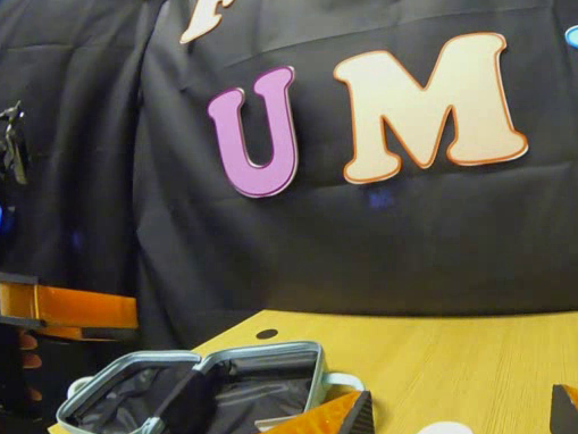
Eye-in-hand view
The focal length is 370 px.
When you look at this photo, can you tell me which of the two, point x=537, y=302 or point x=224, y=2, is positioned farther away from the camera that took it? The more distant is point x=224, y=2.
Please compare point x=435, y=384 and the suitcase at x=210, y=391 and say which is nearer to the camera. Closer: point x=435, y=384
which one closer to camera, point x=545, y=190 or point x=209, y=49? I'd say point x=545, y=190.
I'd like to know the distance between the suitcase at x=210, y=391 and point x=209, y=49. My estimate is 0.933 m.
